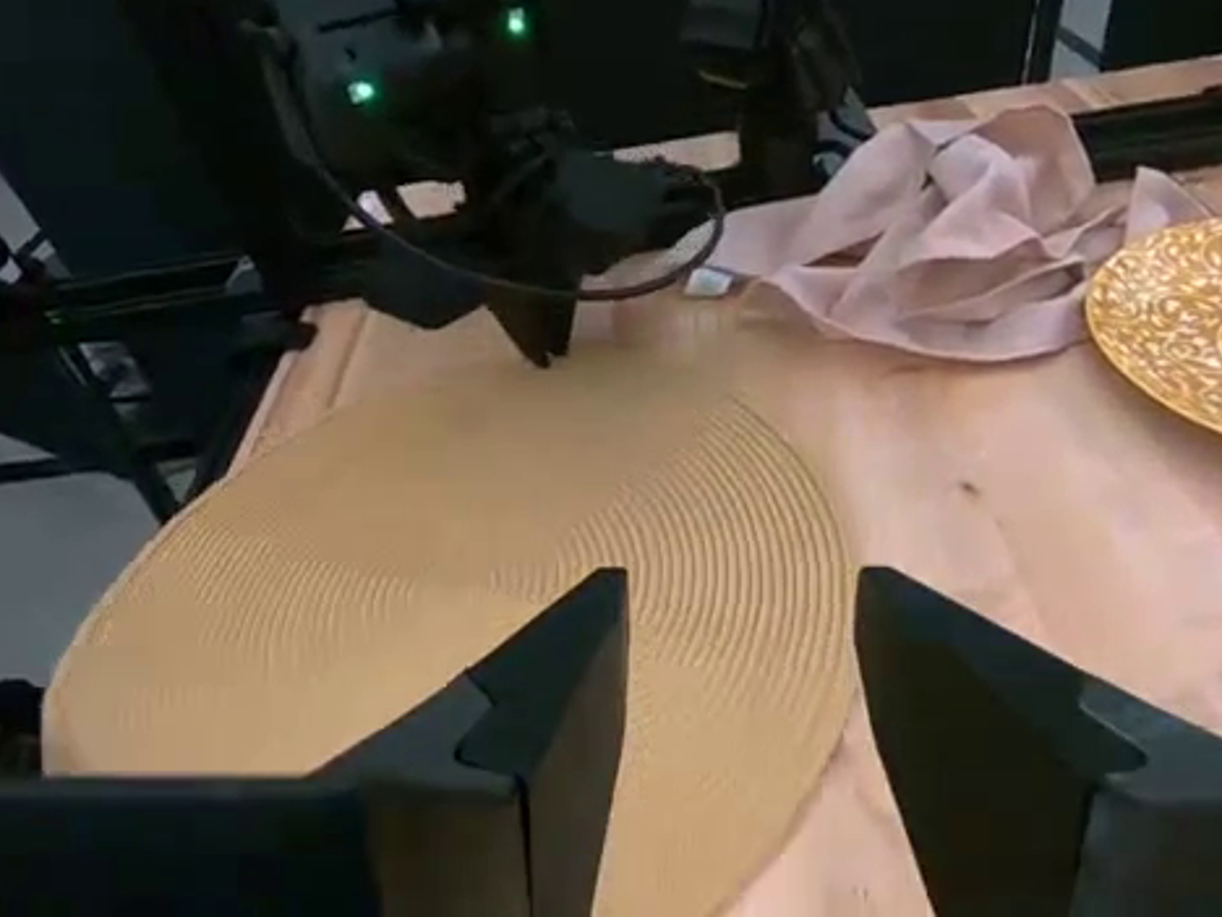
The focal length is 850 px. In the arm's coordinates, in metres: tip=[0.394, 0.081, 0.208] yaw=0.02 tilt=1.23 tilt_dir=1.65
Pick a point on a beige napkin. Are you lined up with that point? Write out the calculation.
Beige napkin: pixel (936, 259)
Where the gripper would land if it went straight down: below the image
Gap right in the image ≈ 0.114 m
Gap up in the image ≈ 0.344 m
Image right, in the arm's axes = (cos(yaw), sin(yaw)) = (cos(0.02), sin(0.02)) = (1.000, 0.020)
Image up, in the arm's axes = (-sin(yaw), cos(yaw)) = (-0.020, 1.000)
Move = gap right * image right + gap up * image up = 0.114 * (1.000, 0.020) + 0.344 * (-0.020, 1.000) = (0.107, 0.346) m
Goal = tip + move = (0.394, 0.081) + (0.107, 0.346) = (0.501, 0.427) m
Length of the move = sqrt(0.107^2 + 0.346^2) = 0.362 m
Lined up (within 0.02 m)? 0.362 >= 0.02, so no
